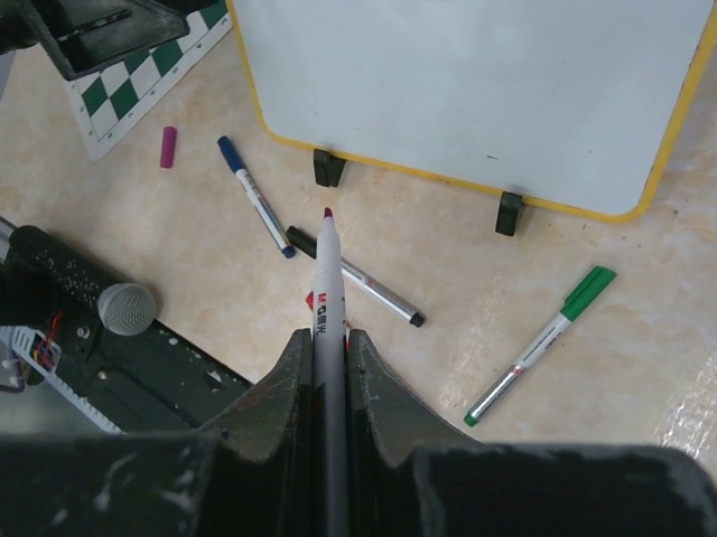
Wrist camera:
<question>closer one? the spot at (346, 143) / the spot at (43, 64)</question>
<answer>spot at (346, 143)</answer>
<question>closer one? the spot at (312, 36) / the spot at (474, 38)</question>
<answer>spot at (474, 38)</answer>
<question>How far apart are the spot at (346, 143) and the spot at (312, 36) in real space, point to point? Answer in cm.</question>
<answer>8.2</answer>
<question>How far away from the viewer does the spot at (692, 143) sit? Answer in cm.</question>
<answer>30.7</answer>
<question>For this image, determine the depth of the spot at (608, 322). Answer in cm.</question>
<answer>31.7</answer>
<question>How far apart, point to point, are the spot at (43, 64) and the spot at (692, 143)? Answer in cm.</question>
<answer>71.6</answer>
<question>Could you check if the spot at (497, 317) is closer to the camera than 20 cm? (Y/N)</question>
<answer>N.</answer>
